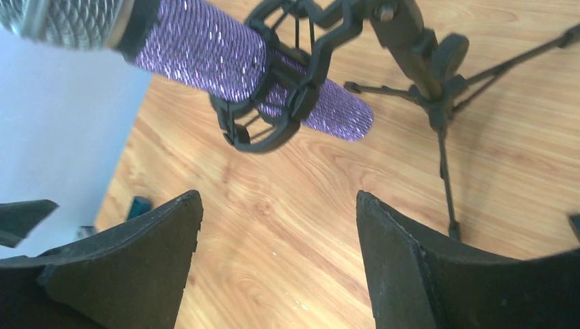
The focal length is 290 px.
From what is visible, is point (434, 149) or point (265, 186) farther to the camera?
point (265, 186)

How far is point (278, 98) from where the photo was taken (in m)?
0.156

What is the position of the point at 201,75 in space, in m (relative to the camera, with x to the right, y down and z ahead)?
(-0.040, -0.041, 0.138)

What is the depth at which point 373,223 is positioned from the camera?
11.2 centimetres

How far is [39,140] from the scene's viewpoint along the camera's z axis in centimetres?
54.9

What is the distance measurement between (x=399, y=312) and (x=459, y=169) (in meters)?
0.216

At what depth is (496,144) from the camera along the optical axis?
0.814ft

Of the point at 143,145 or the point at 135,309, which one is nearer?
the point at 135,309

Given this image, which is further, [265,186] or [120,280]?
[265,186]

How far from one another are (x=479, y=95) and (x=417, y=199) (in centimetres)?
10.8

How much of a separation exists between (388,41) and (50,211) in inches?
15.00

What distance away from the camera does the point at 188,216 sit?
0.427ft

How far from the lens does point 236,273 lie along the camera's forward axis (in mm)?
390

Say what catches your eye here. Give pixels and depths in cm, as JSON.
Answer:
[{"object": "glittery purple microphone", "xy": [205, 51], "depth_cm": 13.0}]

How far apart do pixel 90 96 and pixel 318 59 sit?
600 mm

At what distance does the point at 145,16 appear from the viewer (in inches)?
4.38

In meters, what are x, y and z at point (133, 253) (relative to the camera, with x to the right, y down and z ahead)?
(-0.045, 0.027, 0.085)

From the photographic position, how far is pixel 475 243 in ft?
0.804
